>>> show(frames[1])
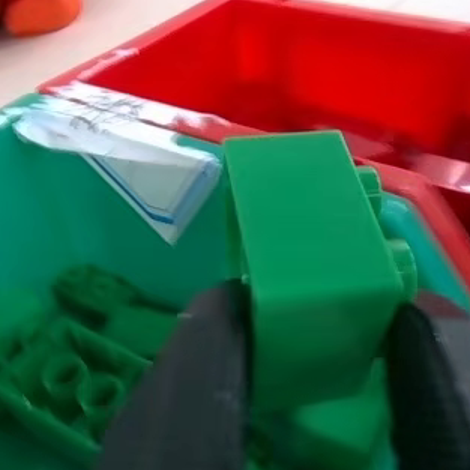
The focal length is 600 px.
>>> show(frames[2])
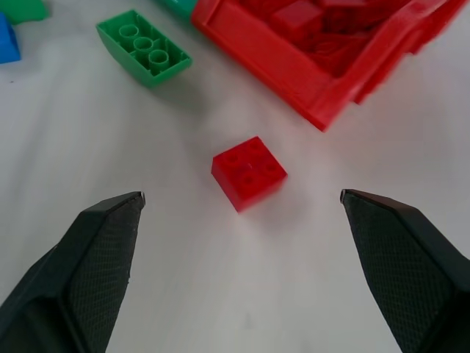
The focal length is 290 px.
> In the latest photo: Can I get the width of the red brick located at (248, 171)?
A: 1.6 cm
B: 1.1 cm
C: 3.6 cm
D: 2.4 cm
C: 3.6 cm
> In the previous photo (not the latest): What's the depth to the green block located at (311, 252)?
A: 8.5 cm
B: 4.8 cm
A: 8.5 cm
